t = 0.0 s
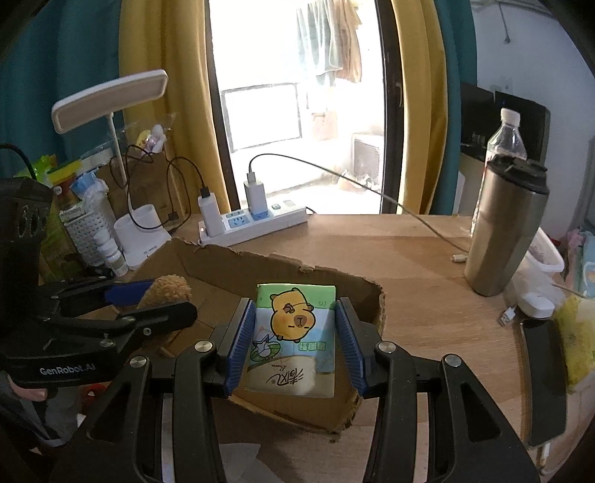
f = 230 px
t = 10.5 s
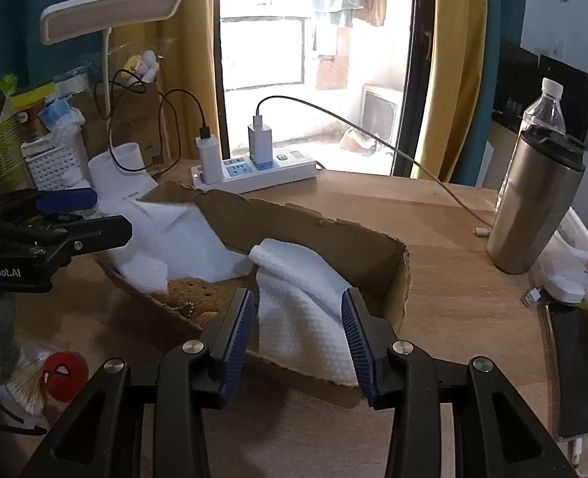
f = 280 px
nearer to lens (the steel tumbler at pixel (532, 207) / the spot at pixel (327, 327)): The spot at pixel (327, 327)
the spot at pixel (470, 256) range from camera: 11.3 inches
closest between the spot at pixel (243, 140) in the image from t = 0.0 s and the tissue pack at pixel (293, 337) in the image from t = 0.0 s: The tissue pack at pixel (293, 337) in the image from t = 0.0 s
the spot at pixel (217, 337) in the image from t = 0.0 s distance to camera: 3.4 inches
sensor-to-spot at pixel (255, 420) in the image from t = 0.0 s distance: 6.0 inches
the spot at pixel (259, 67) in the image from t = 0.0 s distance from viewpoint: 54.7 inches
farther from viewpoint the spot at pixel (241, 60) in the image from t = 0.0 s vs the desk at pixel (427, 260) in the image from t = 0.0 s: The spot at pixel (241, 60) in the image from t = 0.0 s
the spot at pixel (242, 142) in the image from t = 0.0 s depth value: 70.7 inches
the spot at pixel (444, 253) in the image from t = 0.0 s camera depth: 11.6 inches
